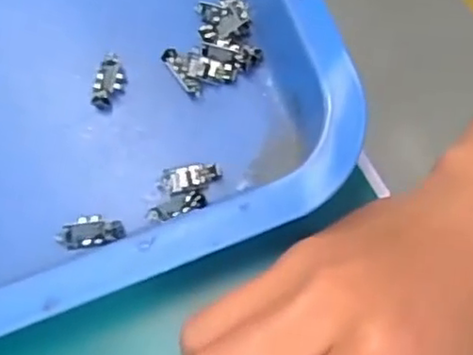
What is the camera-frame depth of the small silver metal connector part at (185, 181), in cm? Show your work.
Opposite edges: (157, 186), (221, 172)
Physical size across the view ~ 2.8 cm
Size in pixels = sqrt((221 - 157)**2 + (186 - 172)**2) = 66 px
Focal length ~ 660 px
Distance = focal length * physical size / size in pixels = 660 * 2.8 / 66 = 28.0 cm
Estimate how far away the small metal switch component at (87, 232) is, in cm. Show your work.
Opposite edges: (56, 237), (123, 226)
Physical size across the view ~ 2.8 cm
Size in pixels = sqrt((123 - 56)**2 + (237 - 226)**2) = 68 px
Distance = focal length * physical size / size in pixels = 660 * 2.8 / 68 = 27.2 cm
